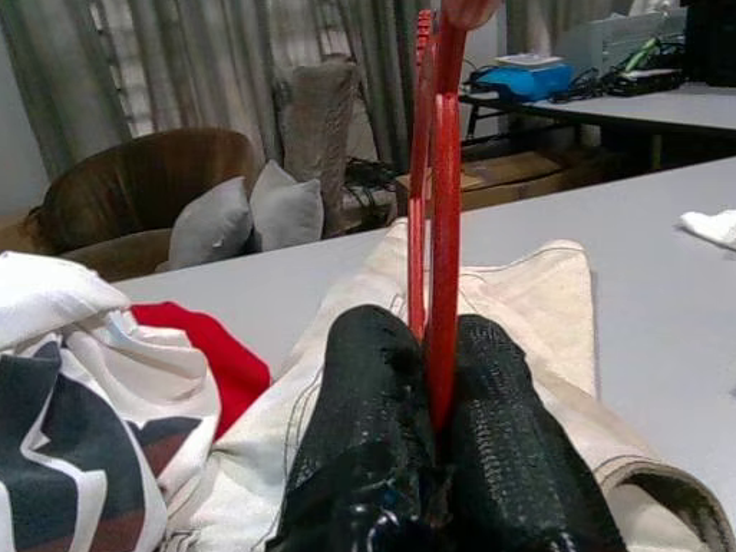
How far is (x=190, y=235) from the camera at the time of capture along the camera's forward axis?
1283 millimetres

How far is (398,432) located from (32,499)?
0.16 metres

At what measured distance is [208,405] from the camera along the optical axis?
31.2cm

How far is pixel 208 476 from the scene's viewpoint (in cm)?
26.1

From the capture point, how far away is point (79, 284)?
0.26 meters

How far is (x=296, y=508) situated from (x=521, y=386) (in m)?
0.03

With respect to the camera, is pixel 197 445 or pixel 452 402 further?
pixel 197 445

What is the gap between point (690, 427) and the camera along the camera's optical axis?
0.972ft

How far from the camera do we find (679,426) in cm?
29.8

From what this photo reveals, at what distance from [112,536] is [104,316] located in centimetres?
10.5

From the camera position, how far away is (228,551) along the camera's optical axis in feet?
0.74

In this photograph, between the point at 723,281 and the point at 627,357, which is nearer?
the point at 627,357

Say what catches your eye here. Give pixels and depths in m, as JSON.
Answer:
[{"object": "red bar", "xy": [444, 243], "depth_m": 0.065}]

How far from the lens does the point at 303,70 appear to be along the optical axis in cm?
141.3

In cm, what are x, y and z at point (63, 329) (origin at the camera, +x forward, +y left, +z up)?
(24.6, 12.9, -2.3)

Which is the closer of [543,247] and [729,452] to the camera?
[729,452]

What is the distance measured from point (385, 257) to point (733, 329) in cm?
25.7

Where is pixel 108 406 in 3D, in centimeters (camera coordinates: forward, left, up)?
(22.8, 10.2, -5.2)
